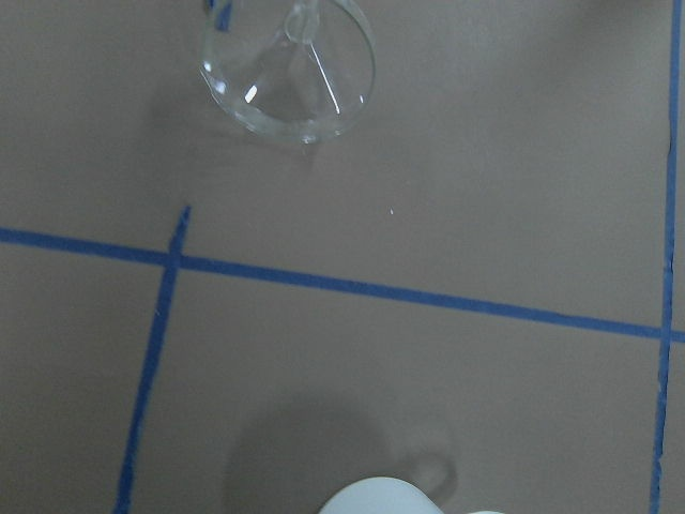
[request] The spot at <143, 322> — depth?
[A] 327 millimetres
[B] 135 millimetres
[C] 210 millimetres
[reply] [A] 327 millimetres
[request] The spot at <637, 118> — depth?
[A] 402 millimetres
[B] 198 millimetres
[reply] [A] 402 millimetres
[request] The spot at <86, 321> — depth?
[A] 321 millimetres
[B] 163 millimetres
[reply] [A] 321 millimetres
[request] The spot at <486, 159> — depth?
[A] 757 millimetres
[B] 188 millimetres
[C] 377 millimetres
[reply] [C] 377 millimetres
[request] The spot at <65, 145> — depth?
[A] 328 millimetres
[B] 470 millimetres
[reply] [A] 328 millimetres
